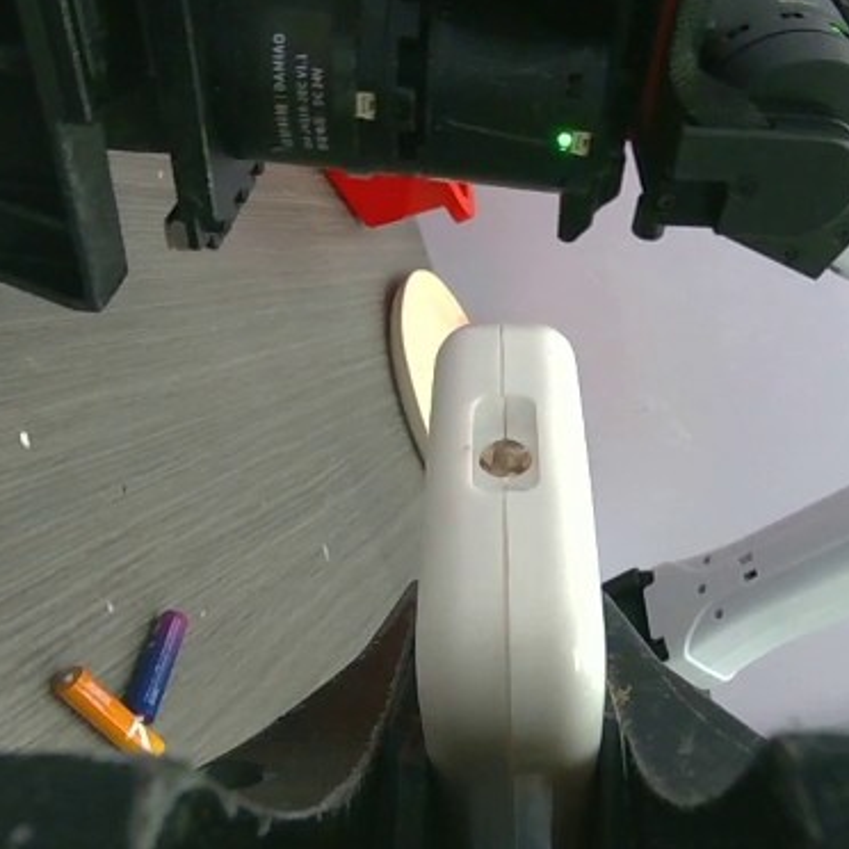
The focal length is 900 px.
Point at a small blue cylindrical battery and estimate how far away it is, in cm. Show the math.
Position in the image: (167, 637)
Edges: (136, 714), (177, 612)
Apparent span = √((177 - 136)² + (714 - 612)²) = 110 px
Actual span ≈ 4.0 cm
Distance from the camera = focal length × actual span / apparent span = 900 × 4.0 / 110 = 32.7 cm
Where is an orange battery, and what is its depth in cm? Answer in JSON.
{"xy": [85, 694], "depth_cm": 27.3}
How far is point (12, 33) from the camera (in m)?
0.202
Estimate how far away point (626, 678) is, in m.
0.102
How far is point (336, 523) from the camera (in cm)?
47.9
